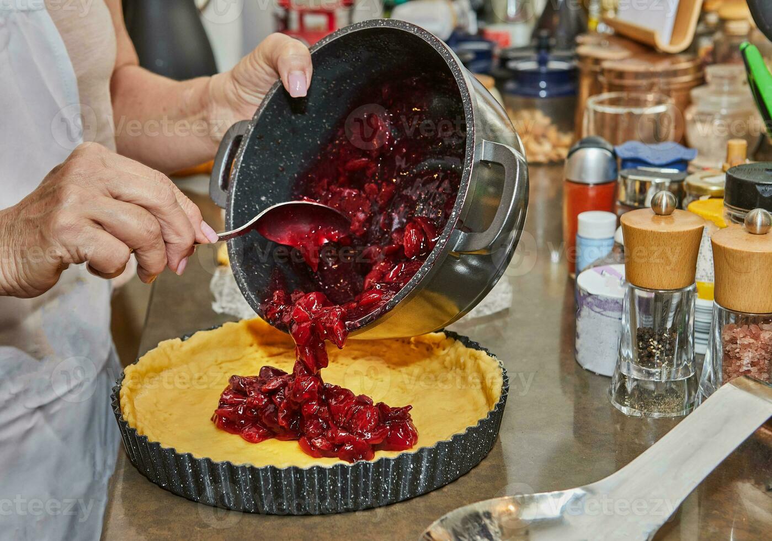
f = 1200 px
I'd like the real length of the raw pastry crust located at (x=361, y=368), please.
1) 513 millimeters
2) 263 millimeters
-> 2
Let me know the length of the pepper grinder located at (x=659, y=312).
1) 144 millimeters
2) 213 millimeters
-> 1
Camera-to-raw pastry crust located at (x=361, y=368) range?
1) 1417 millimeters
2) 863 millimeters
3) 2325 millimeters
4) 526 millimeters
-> 2
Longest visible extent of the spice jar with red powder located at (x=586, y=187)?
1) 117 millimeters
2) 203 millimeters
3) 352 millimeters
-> 1
